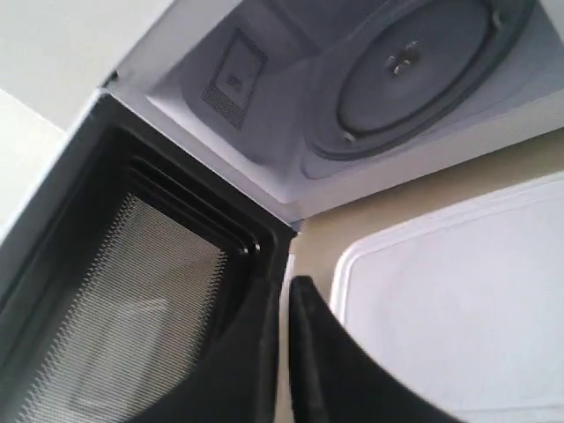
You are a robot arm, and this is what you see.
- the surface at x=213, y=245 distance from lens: 41 centimeters
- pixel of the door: x=133, y=292
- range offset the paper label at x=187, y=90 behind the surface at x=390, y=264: Not in the image
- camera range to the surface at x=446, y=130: 34 centimeters
